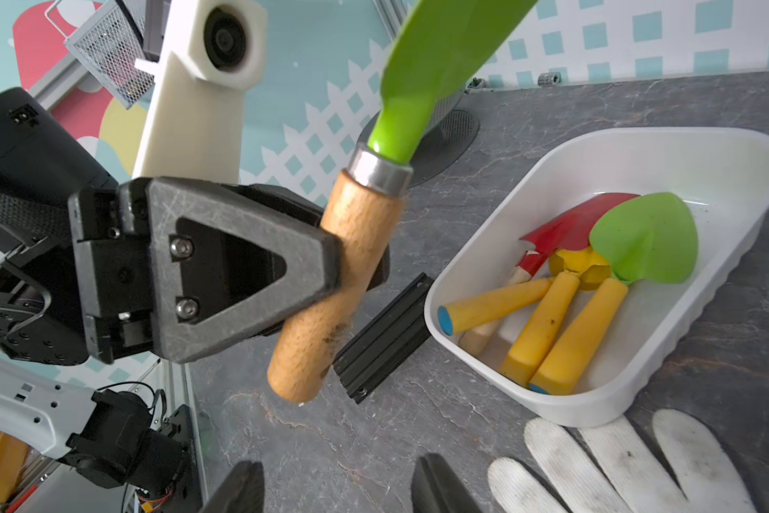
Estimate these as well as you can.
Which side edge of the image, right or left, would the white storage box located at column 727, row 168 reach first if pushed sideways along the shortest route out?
right
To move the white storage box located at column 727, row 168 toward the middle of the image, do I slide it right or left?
left
